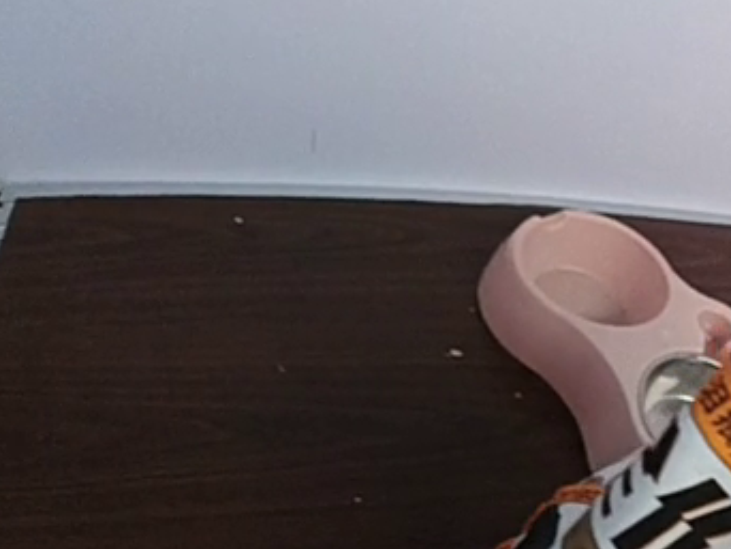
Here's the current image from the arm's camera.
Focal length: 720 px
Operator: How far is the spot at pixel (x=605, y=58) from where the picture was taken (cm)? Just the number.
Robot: 59.1
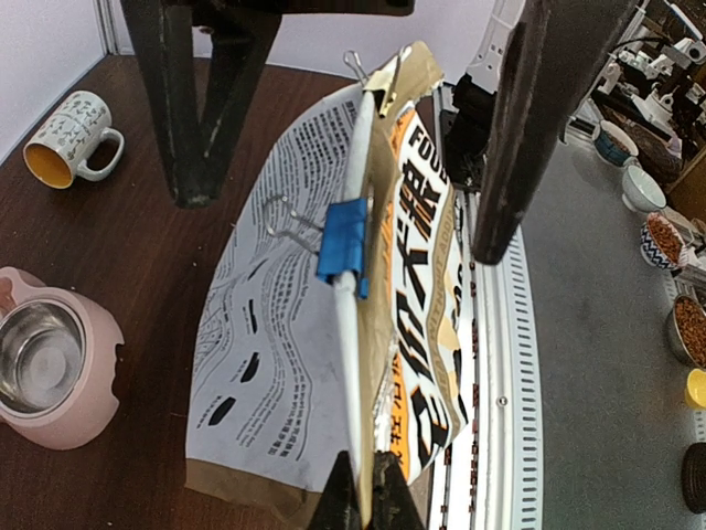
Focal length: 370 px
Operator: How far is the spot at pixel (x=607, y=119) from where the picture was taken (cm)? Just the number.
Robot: 93.8
